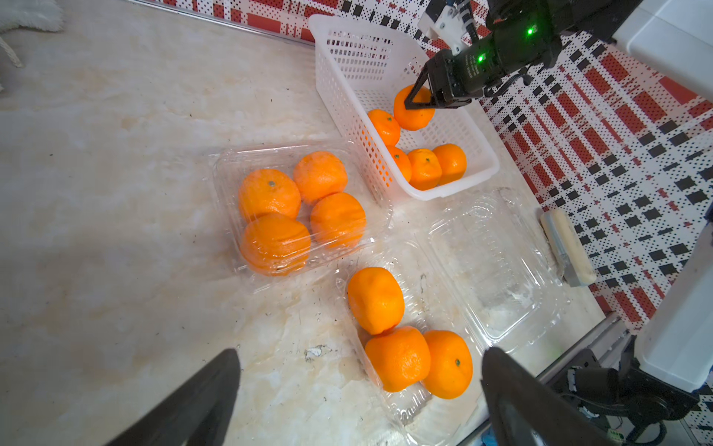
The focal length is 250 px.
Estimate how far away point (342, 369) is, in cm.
29.6
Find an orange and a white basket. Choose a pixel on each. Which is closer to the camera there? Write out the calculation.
Orange: pixel (397, 352), depth ≈ 26.4 cm
White basket: pixel (370, 59), depth ≈ 52.6 cm
Compare the depths: 26.4 < 52.6
Closer to the camera: orange
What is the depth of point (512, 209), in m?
0.608
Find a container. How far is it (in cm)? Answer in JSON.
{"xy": [429, 419], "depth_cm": 31.3}
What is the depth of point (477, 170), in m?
0.475
